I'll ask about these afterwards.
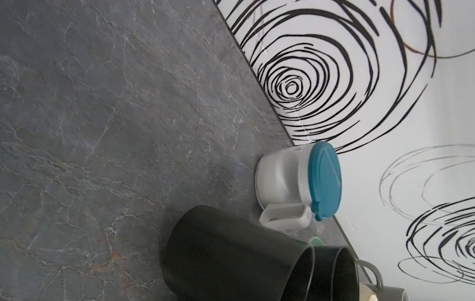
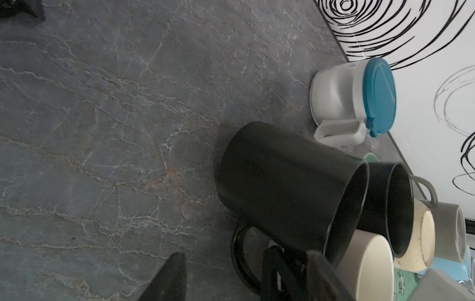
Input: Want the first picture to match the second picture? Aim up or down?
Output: down
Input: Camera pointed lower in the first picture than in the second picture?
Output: no
